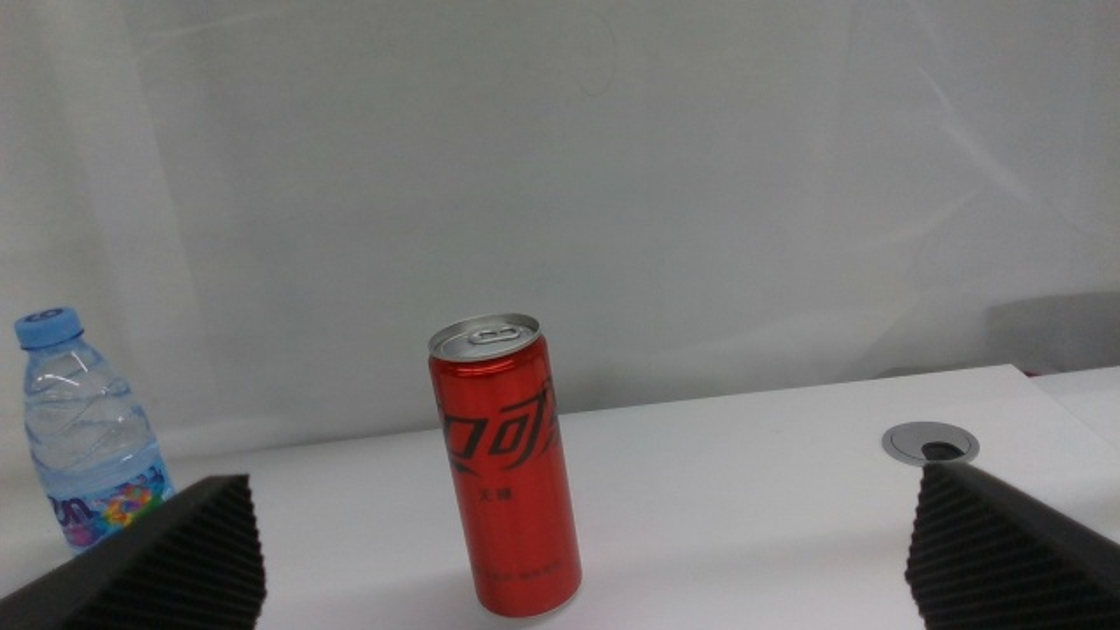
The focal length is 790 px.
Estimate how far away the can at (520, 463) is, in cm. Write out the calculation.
True span: about 5.2 cm
Edge pixels: (453, 476), (562, 456)
Span in the image = sqrt((562 - 453)^2 + (476 - 456)^2) = 111 px
Depth = focal length * true span / span in the image = 790 * 5.2 / 111 = 37.0 cm
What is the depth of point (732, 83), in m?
0.554
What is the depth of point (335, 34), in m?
0.528
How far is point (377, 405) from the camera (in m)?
0.624
